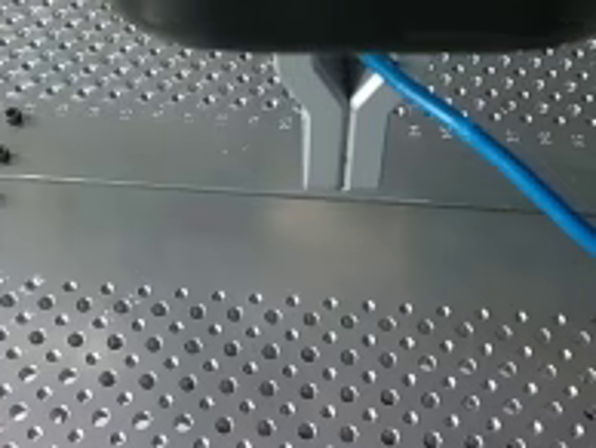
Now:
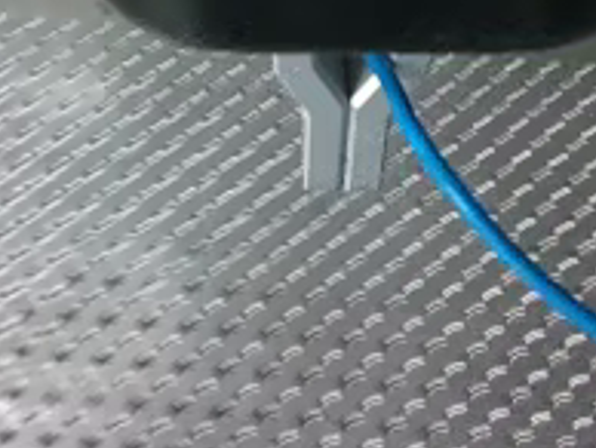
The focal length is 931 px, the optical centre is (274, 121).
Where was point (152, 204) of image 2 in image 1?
out of view
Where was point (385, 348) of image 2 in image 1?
out of view
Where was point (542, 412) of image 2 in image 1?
out of view
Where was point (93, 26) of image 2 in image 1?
out of view
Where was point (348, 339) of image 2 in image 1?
out of view
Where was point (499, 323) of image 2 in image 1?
out of view
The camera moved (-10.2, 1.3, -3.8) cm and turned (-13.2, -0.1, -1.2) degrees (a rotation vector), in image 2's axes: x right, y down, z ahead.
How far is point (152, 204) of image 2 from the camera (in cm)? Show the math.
Same point in image 1: out of view, so can't triangulate
Depth by eye ≈ 49.4 cm
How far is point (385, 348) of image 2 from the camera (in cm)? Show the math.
Same point in image 1: out of view, so can't triangulate
Depth by eye ≈ 46.6 cm
